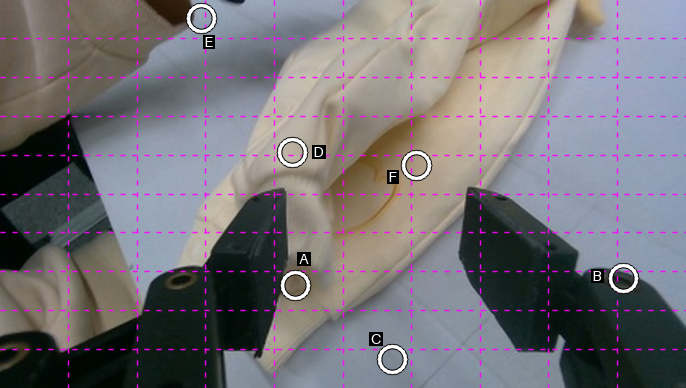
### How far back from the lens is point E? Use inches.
15.6

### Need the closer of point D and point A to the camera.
point D

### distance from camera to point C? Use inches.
6.0

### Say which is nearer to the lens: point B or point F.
point B

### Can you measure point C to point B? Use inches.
4.3

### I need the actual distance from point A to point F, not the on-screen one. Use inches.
3.6

